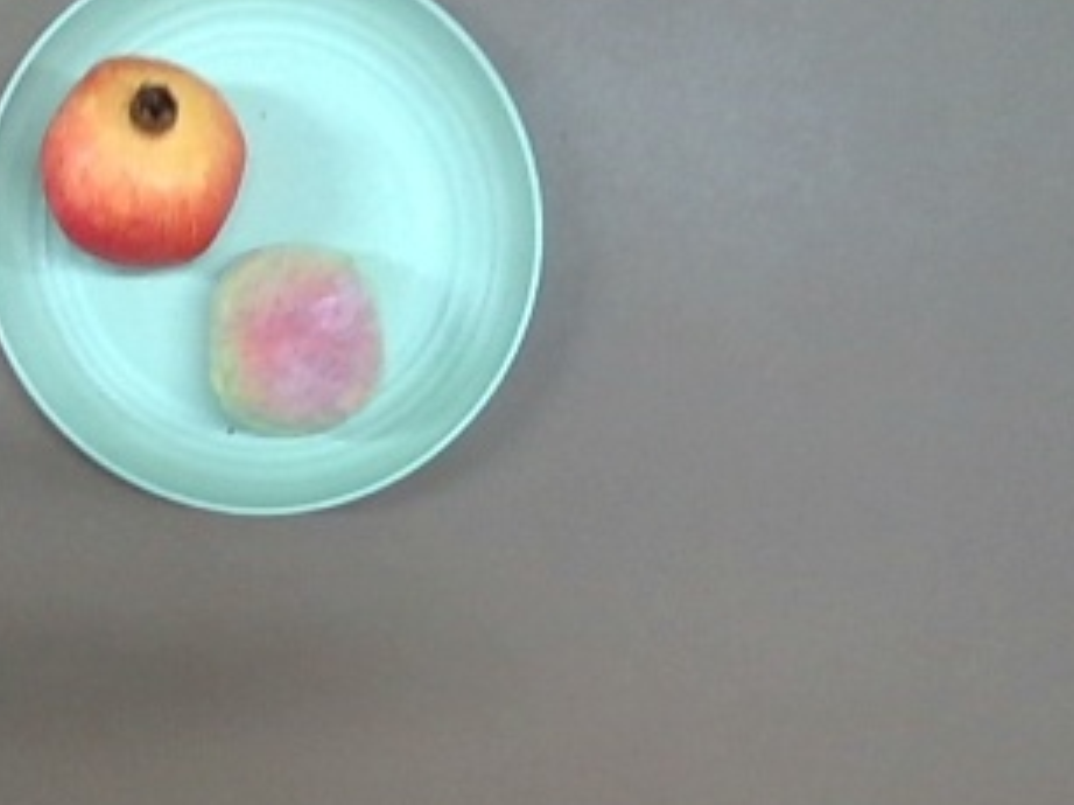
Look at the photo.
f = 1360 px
the apple at pixel [141, 159] physical width: 0.07 m
estimated depth of the apple at pixel [141, 159]: 0.47 m
